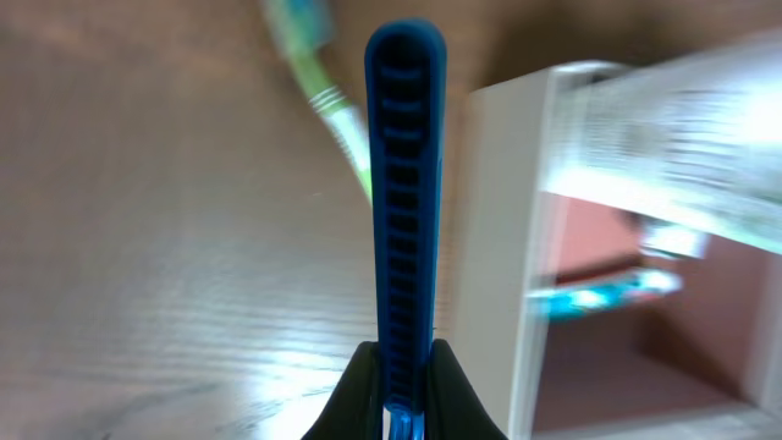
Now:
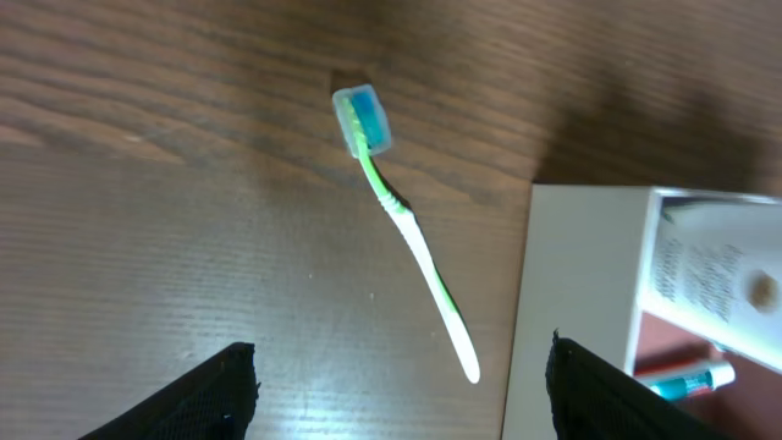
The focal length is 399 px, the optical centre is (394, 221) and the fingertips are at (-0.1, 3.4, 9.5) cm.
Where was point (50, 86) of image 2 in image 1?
out of view
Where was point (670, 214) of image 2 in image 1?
[574, 91]
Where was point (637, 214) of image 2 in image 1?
[539, 98]
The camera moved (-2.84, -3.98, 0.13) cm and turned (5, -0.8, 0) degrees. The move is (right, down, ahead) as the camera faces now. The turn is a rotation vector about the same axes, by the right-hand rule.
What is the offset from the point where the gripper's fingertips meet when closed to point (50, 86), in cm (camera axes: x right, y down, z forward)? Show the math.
Match in image 1: out of view, so can't triangulate
Estimated depth ≈ 18.4 cm
Right of the camera ≈ -16.1 cm
Down from the camera ≈ -6.3 cm
From the fingertips = (right, down, depth) - fingertips = (-16.1, -6.3, 18.4) - (-0.1, 3.4, 9.5) = (-16.0, -9.7, 8.9) cm
Between the fingers? no
